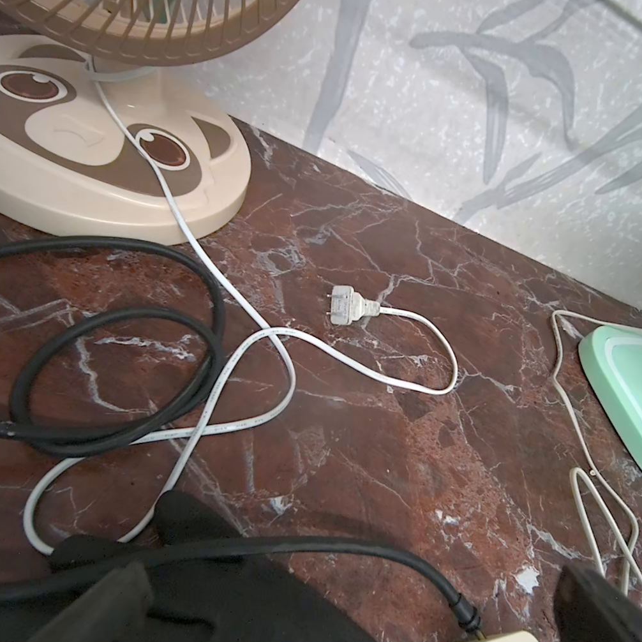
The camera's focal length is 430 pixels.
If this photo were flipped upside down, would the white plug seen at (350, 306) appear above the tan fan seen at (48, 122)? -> Yes
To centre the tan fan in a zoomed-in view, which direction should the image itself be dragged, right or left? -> Right
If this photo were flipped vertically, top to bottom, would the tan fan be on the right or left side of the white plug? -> Left
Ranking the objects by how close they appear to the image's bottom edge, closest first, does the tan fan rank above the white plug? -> No
